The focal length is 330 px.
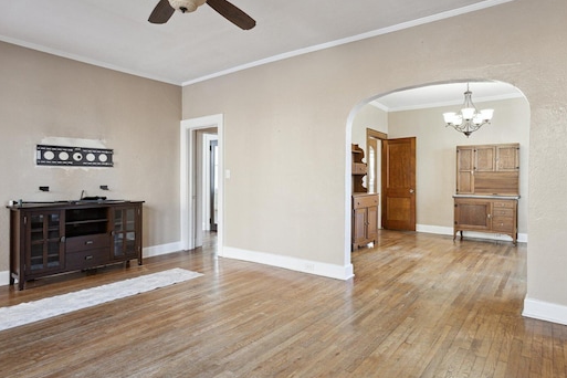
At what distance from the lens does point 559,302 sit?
8.91 feet

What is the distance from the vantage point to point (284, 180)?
4635 mm

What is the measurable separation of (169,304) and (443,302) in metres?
2.75

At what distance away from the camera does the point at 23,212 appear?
396cm

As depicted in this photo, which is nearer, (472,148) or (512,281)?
(512,281)

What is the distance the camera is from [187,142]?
5.88 metres

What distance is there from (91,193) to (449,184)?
670 centimetres

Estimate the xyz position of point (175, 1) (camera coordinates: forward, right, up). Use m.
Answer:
(2.37, -0.75, 1.32)

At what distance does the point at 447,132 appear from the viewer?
702cm

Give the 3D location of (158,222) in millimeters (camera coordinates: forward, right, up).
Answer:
(5675, -2042, -550)

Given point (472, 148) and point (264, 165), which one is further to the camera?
point (472, 148)

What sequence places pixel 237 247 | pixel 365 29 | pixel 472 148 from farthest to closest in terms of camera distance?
pixel 472 148
pixel 237 247
pixel 365 29

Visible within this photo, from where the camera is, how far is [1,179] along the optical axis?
4.20 m

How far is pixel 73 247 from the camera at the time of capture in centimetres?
433

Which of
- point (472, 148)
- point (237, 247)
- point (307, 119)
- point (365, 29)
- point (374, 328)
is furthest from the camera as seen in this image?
point (472, 148)

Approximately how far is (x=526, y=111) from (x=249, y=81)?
5.34 metres

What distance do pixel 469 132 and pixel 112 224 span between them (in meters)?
6.01

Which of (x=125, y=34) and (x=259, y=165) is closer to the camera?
(x=125, y=34)

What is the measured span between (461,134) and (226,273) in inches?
222

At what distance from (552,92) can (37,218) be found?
215 inches

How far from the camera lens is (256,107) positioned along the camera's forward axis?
4909mm

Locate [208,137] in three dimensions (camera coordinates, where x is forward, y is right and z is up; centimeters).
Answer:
(745, -163, 114)

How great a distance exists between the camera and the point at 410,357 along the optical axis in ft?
7.52
